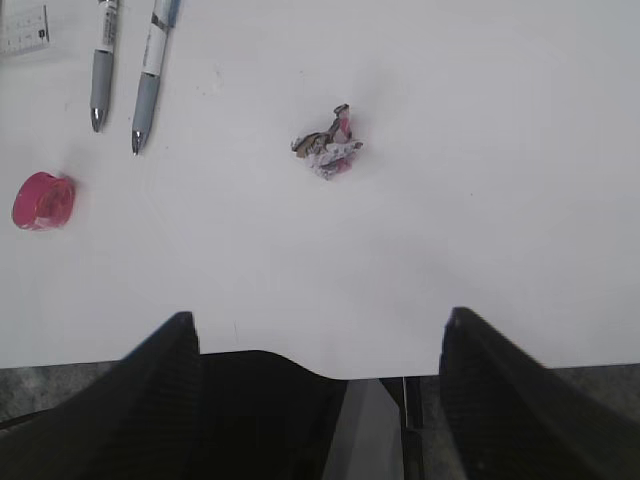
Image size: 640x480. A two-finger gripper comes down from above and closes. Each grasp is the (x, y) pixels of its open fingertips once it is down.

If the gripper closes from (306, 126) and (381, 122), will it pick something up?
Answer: Yes

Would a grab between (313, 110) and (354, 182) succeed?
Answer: Yes

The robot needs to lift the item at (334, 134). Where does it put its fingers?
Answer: [[313, 120], [344, 180]]

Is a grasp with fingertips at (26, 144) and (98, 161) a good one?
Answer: No

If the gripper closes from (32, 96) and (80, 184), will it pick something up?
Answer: No

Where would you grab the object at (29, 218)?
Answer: [[16, 187], [93, 214]]

